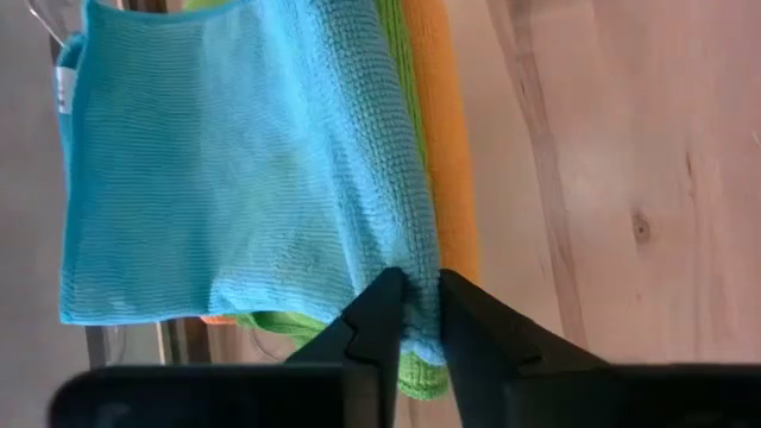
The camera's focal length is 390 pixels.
> Is the gripper's aim off the blue towel at [250, 197] by no more than 40 mm? (Y/N)
N
> Robot, how far are your fingertips from the orange towel at [434, 60], in mm?
74 mm
> sideways + vertical offset from gripper axis to the white label
Answer in mm.
156 mm to the left / 58 mm up
> Would the gripper still be short of the blue towel at [250, 197] after advancing 100 mm in the direction it points? (Y/N)
N
